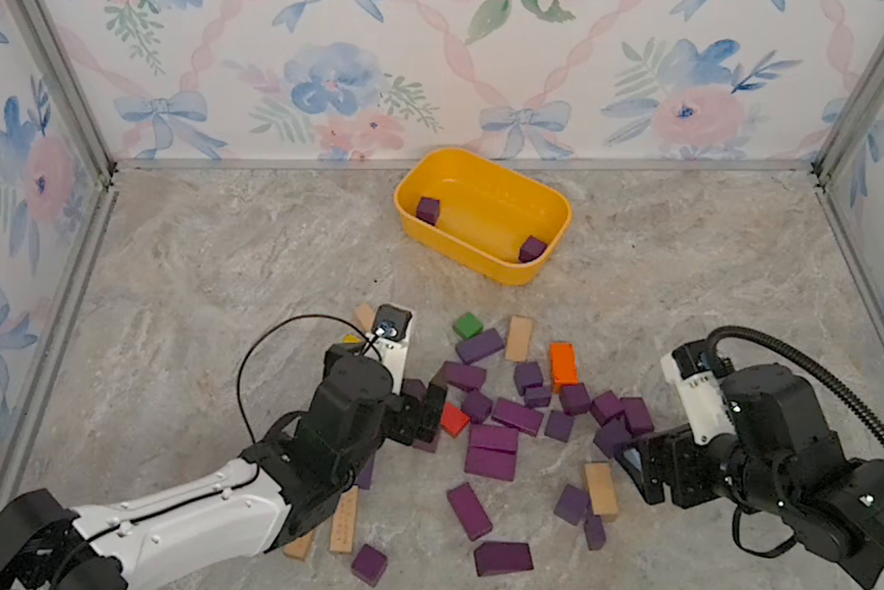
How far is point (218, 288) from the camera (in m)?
1.081
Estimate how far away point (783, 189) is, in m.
1.208
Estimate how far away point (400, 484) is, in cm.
90.6
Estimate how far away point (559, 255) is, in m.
1.113
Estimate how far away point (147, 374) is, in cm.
99.8
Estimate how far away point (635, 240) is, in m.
1.141
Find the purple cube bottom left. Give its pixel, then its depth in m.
(369, 563), 0.825 m
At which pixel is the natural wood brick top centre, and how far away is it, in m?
(518, 339), 1.024 m
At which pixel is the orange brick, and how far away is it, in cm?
(564, 359), 99.5 cm
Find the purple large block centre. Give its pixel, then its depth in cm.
(489, 452), 92.1 cm
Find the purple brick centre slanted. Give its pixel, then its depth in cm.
(509, 414), 95.6 cm
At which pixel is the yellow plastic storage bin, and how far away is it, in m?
(489, 208), 1.166 m
